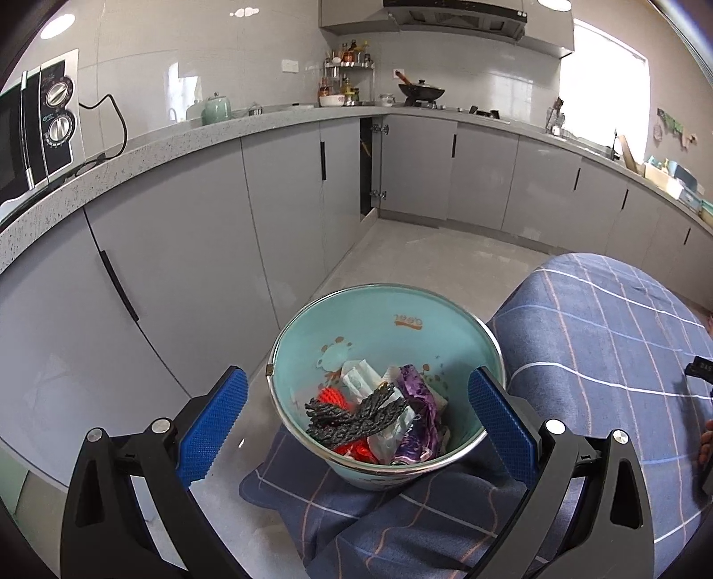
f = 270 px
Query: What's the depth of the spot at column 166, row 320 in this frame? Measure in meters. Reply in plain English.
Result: Relative to the camera, the spot at column 166, row 320 sits at a depth of 0.470 meters.
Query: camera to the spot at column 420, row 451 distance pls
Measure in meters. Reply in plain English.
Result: The spot at column 420, row 451 appears at a camera distance of 0.217 meters.
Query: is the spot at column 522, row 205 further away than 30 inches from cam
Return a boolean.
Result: True
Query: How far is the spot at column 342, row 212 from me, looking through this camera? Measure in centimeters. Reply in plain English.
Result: The spot at column 342, row 212 appears at a camera distance of 121.7 centimeters.
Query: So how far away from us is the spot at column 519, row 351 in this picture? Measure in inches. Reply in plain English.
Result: From the lens, the spot at column 519, row 351 is about 9.0 inches away.
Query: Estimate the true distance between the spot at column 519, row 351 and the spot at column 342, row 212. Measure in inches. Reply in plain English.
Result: The real-world distance between the spot at column 519, row 351 and the spot at column 342, row 212 is approximately 43.3 inches.
